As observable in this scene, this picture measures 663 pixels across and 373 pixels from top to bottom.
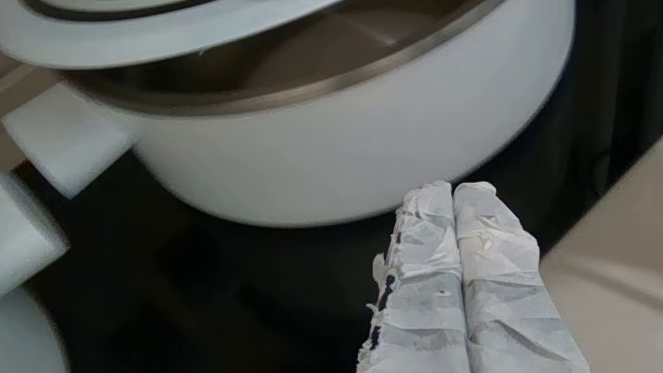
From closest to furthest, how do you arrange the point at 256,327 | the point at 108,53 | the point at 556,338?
the point at 556,338 < the point at 108,53 < the point at 256,327

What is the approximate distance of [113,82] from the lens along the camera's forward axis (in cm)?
31.4

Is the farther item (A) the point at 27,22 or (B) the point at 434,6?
(B) the point at 434,6

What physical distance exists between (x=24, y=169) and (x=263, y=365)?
0.268 metres

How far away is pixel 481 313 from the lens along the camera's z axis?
0.094m

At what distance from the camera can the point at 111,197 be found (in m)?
0.436

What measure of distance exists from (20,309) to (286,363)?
0.146 m

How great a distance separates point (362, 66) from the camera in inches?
10.70

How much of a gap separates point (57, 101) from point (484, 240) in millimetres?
310

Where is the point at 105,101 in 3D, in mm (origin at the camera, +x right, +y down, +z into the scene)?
(-108, -40, 314)

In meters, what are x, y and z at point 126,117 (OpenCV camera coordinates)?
(-0.099, -0.033, 0.317)

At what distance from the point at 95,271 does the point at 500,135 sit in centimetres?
26.5

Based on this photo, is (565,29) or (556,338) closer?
(556,338)

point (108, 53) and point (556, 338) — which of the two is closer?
point (556, 338)

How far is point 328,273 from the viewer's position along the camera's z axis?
347 millimetres

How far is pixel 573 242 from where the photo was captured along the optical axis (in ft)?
1.024

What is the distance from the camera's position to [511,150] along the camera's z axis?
361 mm

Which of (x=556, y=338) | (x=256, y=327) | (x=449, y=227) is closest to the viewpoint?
(x=556, y=338)

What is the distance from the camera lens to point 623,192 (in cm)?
32.0

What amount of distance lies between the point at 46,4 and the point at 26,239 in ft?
0.380

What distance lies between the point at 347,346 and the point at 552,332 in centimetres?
23.8

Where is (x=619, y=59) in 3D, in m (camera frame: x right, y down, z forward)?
(0.184, -0.081, 0.379)

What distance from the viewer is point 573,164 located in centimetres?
34.1
